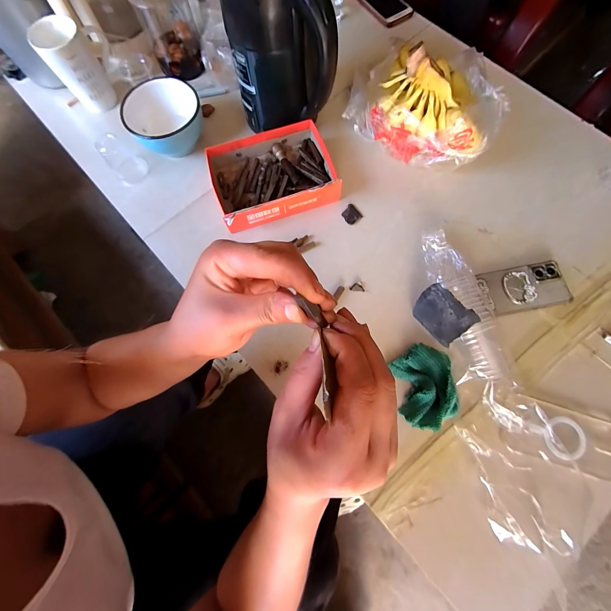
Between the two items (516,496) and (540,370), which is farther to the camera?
(540,370)

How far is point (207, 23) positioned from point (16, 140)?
1.024 m

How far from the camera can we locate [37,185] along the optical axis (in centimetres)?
104.7

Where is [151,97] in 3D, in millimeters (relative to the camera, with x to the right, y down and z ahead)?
(-287, -388, 538)

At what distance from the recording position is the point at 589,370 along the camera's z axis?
0.447 metres

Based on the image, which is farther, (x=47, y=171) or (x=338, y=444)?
(x=47, y=171)

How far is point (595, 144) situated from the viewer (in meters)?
0.558

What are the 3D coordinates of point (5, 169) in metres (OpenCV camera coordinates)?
(-1.110, -0.502, 1.068)

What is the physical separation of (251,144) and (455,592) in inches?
29.69

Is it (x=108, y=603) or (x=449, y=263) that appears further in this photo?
(x=449, y=263)

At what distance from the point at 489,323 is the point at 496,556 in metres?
0.307

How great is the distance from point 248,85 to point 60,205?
94.8 centimetres

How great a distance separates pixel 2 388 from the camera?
0.748 feet

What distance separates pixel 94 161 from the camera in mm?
572

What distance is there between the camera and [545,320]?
0.464 meters

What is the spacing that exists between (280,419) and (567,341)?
0.512m

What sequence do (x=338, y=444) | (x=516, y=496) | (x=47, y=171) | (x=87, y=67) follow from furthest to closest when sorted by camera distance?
(x=47, y=171) → (x=87, y=67) → (x=516, y=496) → (x=338, y=444)

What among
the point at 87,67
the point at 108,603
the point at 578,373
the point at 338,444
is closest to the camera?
the point at 338,444

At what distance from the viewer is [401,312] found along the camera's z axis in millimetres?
483

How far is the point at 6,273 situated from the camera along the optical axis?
794mm

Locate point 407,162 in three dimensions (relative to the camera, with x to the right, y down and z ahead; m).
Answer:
(0.190, -0.267, 0.538)

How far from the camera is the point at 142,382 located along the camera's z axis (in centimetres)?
28.5

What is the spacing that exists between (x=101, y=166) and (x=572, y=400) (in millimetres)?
905
